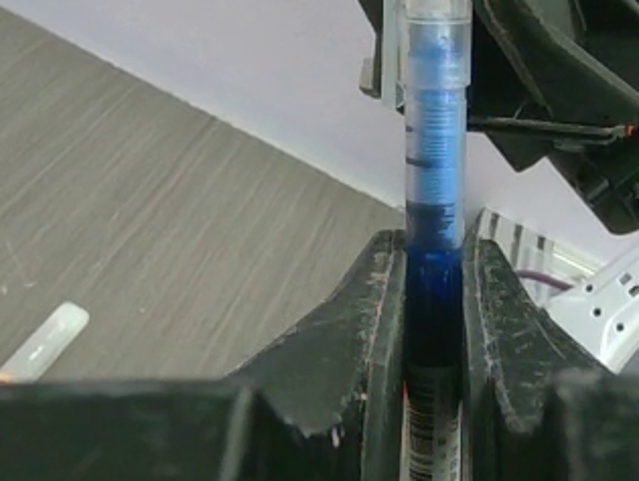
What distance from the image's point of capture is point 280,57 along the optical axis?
0.837 meters

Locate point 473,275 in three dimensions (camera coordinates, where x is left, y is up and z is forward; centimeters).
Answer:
(-2.3, -0.5, 11.8)

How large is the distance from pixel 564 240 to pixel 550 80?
762 millimetres

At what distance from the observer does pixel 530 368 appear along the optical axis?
0.084 m

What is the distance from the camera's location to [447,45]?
0.116m

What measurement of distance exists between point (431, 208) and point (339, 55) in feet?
2.320

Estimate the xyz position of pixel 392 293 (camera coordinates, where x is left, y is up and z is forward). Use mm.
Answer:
(-11, -8, 117)

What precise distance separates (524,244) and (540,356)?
31.75 inches

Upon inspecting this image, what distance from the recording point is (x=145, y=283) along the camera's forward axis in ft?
2.179

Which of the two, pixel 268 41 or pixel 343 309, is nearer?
pixel 343 309

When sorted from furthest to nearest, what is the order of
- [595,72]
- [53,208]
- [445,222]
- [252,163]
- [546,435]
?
[252,163] → [53,208] → [595,72] → [445,222] → [546,435]

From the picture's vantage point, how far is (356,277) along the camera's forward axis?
120 millimetres

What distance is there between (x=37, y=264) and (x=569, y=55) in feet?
1.865

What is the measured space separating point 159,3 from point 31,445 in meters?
0.860

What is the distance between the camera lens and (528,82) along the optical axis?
0.157m

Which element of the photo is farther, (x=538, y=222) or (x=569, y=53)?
(x=538, y=222)

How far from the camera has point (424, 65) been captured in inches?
4.61

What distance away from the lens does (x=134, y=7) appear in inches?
33.59

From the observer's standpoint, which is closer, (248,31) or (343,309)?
(343,309)

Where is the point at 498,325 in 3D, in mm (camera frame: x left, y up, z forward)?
(-22, -10, 97)

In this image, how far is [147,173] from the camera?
74.9 centimetres

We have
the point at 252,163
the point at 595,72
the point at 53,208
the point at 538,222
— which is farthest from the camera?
the point at 538,222

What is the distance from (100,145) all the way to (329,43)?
9.56 inches
